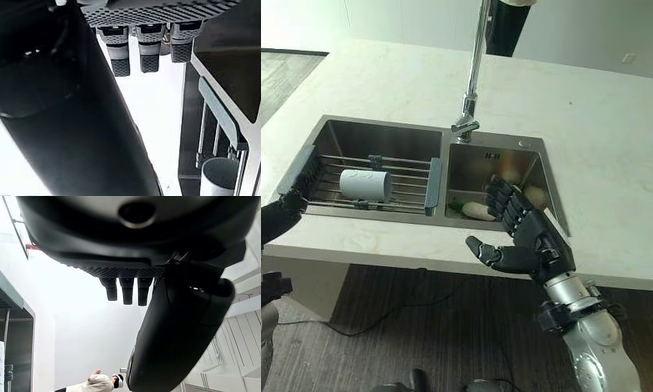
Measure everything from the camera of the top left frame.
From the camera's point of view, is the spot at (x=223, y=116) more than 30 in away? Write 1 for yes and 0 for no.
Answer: 0
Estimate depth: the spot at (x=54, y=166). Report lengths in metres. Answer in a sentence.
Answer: The range from the camera to the spot at (x=54, y=166) is 0.065 m.
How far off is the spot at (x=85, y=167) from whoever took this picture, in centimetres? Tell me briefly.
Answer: The depth of the spot at (x=85, y=167) is 6.6 cm.
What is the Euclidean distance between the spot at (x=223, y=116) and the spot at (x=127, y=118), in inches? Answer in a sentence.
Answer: A string stretched from the spot at (x=223, y=116) to the spot at (x=127, y=118) would measure 12.7 in.
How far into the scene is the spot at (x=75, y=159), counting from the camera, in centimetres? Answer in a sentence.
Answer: The estimated depth of the spot at (x=75, y=159) from the camera is 6.4 cm.
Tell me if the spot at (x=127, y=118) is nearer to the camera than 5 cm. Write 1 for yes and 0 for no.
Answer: 0
